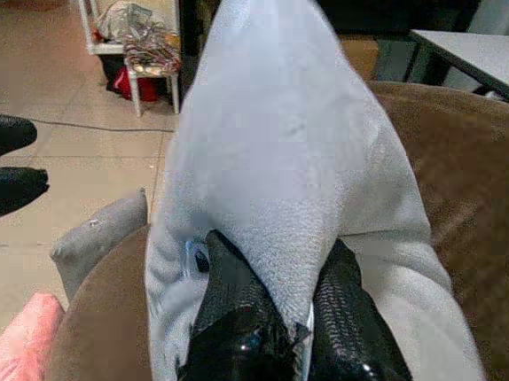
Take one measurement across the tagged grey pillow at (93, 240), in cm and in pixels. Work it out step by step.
Real size ≈ 25.9 cm
Endpoints: (60, 274), (144, 190)
Size in pixels = sqrt((144 - 60)^2 + (274 - 190)^2) = 119 px
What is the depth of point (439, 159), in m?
0.504
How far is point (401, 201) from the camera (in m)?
0.133
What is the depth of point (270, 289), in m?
0.063
